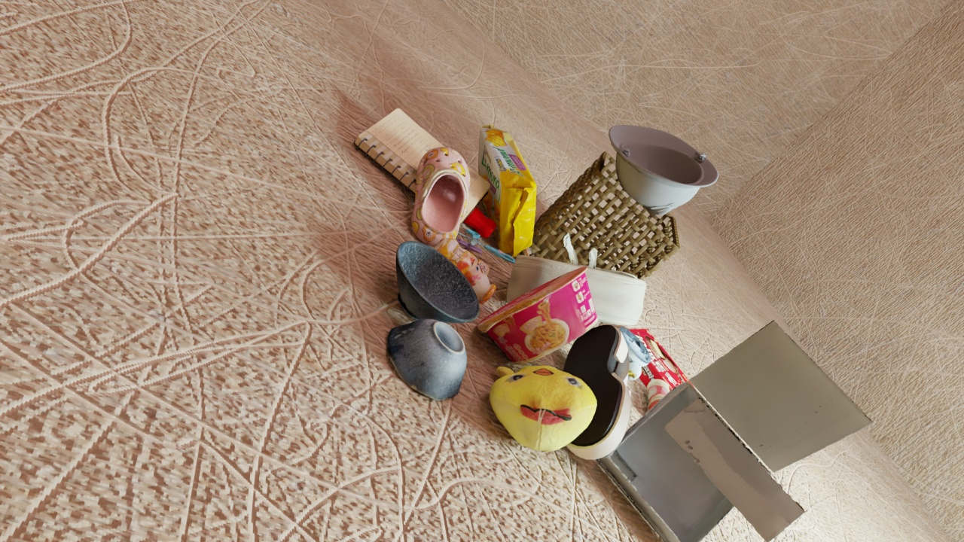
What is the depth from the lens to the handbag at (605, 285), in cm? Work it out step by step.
Opposite edges: (514, 261), (645, 293)
Real size across the view ≈ 22.4 cm
Size in pixels = √((645 - 514)² + (293 - 261)²) = 135 px
Focal length ≈ 690 px
Distance = focal length × real size / size in pixels = 690 × 22.4 / 135 = 114.5 cm
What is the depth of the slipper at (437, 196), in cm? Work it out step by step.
Opposite edges: (446, 147), (435, 246)
Real size across the view ≈ 16.0 cm
Size in pixels = √((446 - 435)² + (246 - 147)²) = 100 px
Distance = focal length × real size / size in pixels = 690 × 16.0 / 100 = 110.4 cm
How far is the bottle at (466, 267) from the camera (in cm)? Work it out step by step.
Opposite edges: (446, 239), (492, 296)
Real size across the view ≈ 10.7 cm
Size in pixels = √((492 - 446)² + (296 - 239)²) = 73 px
Distance = focal length × real size / size in pixels = 690 × 10.7 / 73 = 101.1 cm
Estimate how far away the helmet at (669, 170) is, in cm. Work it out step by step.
Opposite edges: (616, 172), (718, 172)
Real size across the view ≈ 19.3 cm
Size in pixels = 718 - 616 = 102 px
Distance = focal length × real size / size in pixels = 690 × 19.3 / 102 = 130.6 cm
